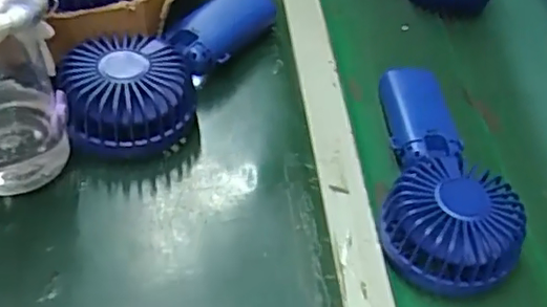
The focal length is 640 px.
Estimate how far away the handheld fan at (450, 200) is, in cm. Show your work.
Endpoints: (430, 71), (432, 292)
True span ≈ 15.1 cm
Span in the image = sqrt((432 - 430)^2 + (292 - 71)^2) = 221 px
Depth = focal length * true span / span in the image = 640 * 15.1 / 221 = 43.7 cm
